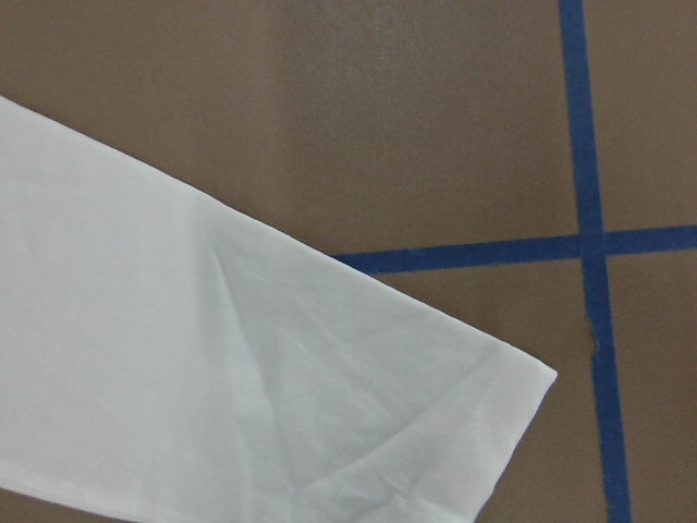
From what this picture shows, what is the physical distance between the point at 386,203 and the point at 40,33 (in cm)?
18.4

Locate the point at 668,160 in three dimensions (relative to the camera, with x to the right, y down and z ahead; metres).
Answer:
(0.133, -0.041, 0.209)

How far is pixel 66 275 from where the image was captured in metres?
0.232

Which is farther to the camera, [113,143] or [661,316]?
[113,143]

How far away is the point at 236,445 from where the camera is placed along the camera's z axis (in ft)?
0.730

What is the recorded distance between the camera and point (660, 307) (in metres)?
0.208

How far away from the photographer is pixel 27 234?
235 mm

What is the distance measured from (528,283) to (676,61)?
0.366ft

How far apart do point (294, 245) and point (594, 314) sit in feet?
0.427

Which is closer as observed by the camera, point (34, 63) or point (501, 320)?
point (501, 320)

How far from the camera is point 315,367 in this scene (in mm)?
219

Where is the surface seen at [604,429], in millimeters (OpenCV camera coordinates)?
(106, 71, 209)

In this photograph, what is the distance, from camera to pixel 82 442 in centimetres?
22.9

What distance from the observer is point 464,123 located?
218mm

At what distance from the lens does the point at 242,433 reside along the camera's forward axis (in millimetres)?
223

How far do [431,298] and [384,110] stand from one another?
0.084 m

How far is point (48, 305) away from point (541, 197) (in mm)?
227

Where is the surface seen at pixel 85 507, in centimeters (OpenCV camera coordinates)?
(-12.1, 11.3, 22.9)

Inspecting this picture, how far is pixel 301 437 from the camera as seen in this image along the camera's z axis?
219 millimetres

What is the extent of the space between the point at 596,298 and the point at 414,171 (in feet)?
0.305
